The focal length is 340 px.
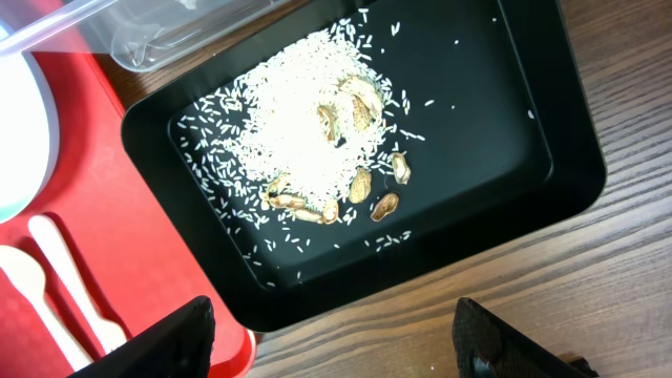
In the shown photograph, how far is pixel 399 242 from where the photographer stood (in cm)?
26.6

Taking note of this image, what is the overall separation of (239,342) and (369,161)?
20.0 centimetres

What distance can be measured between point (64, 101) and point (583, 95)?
0.348m

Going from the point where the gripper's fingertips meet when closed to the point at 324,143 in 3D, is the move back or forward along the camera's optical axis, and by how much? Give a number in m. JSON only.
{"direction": "forward", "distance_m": 0.148}

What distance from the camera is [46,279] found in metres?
0.299

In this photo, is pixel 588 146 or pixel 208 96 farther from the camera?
pixel 208 96

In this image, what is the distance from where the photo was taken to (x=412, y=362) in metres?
0.300

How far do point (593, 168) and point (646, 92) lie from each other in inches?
2.77

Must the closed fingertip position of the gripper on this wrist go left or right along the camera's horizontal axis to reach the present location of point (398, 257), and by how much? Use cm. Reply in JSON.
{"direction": "right", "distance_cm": 5.1}

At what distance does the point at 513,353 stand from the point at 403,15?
0.697 feet

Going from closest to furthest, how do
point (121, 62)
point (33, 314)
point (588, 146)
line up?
point (588, 146), point (121, 62), point (33, 314)

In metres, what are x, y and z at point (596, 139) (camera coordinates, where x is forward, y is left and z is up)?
(0.198, -0.155, 0.029)

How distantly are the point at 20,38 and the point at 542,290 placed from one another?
0.359 m

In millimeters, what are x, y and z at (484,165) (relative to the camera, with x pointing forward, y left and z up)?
(245, -109, 16)

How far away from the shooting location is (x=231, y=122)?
248 millimetres

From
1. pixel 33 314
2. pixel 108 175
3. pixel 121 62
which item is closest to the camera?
pixel 121 62

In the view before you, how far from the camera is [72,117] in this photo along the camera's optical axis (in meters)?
0.256

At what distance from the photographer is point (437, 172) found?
248 millimetres

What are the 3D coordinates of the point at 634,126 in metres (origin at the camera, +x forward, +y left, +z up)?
(0.232, -0.207, 0.042)

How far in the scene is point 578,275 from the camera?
26.5cm

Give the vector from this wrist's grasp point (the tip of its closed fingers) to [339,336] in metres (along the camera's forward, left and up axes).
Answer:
(0.203, -0.006, -0.095)

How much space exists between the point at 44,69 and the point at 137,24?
0.102 meters

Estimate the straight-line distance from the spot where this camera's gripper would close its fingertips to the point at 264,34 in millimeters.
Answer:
166

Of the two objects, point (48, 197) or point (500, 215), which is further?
point (48, 197)

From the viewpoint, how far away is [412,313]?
0.286 metres

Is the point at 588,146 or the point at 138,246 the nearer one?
the point at 588,146

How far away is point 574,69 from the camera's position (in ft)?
0.617
